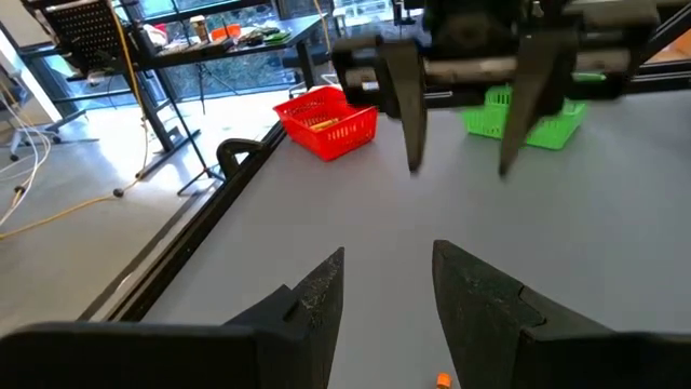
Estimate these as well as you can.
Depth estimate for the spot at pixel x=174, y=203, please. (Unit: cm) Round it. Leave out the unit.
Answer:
215
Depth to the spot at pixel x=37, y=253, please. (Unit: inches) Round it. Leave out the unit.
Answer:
78
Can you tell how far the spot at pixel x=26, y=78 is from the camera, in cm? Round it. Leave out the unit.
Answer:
315
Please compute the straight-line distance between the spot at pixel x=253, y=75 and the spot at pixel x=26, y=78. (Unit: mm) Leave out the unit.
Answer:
2041
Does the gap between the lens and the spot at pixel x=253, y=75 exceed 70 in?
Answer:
Yes
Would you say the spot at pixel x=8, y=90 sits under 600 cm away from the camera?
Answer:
Yes
